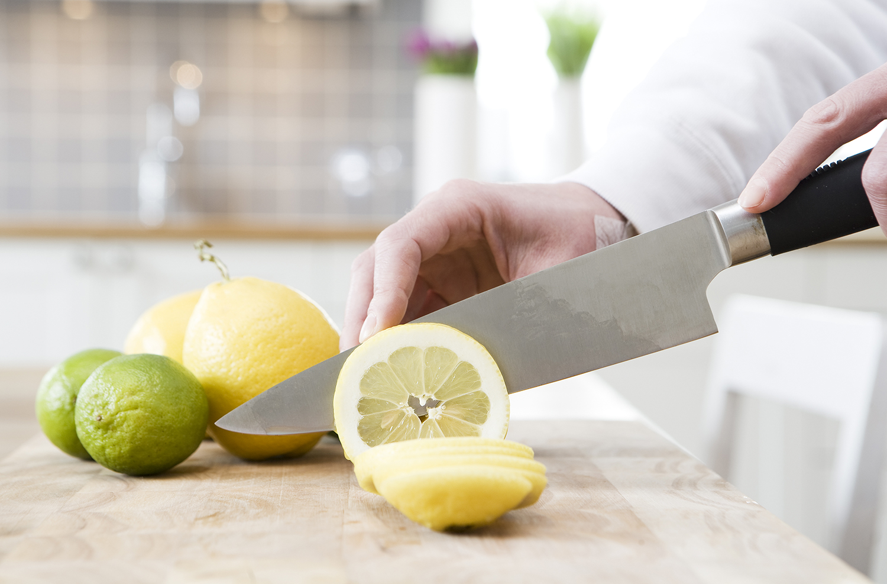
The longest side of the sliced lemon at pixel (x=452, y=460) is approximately 2.7 in.
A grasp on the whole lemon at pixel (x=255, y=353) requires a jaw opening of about 2.6 in.
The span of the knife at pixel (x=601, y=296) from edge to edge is 1.8 in.
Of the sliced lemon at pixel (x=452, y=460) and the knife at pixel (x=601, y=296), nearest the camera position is the sliced lemon.
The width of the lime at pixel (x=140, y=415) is 2.1 in.
